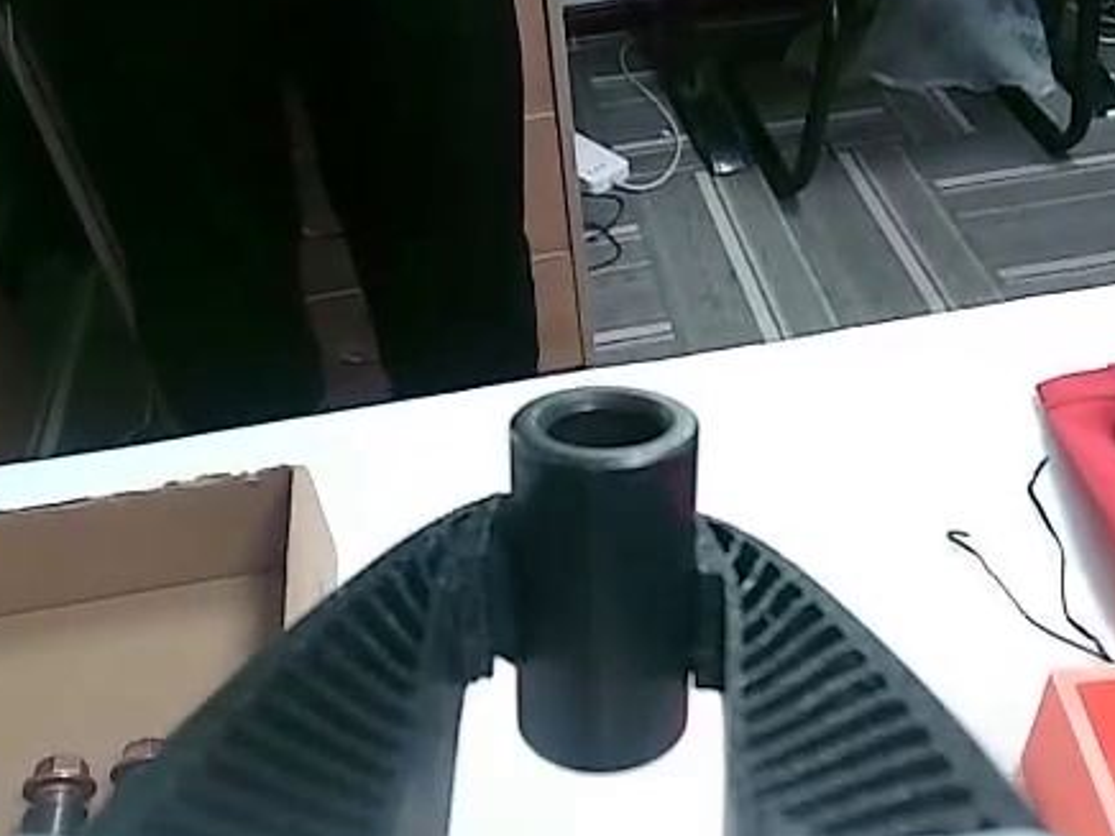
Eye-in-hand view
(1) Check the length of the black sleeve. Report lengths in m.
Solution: Looks like 0.048 m.
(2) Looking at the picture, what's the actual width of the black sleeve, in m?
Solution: 0.021 m or so.
